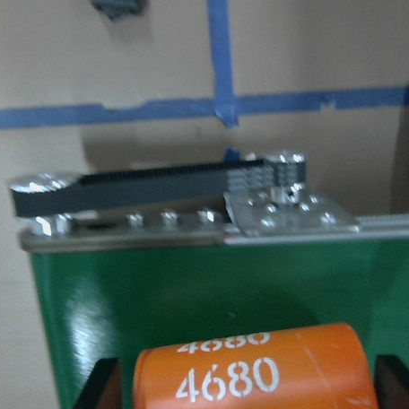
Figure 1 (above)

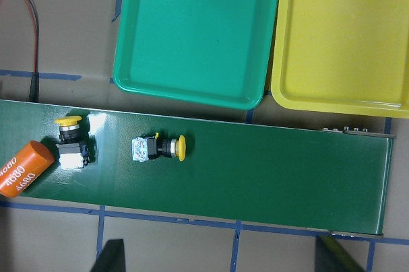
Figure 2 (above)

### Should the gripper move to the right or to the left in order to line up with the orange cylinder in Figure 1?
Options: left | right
right

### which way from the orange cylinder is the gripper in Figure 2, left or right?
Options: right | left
right

